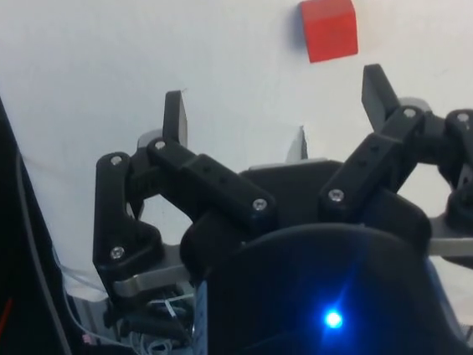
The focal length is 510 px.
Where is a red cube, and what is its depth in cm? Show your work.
Pixel: (330, 26)
Endpoints: (304, 32), (356, 22)
Apparent span = sqrt((356 - 304)**2 + (32 - 22)**2) = 53 px
Actual span ~ 5.1 cm
Depth = focal length * actual span / apparent span = 510 * 5.1 / 53 = 49.1 cm
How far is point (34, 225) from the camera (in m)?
0.789
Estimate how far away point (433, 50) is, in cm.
57.2
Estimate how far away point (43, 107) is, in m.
0.643
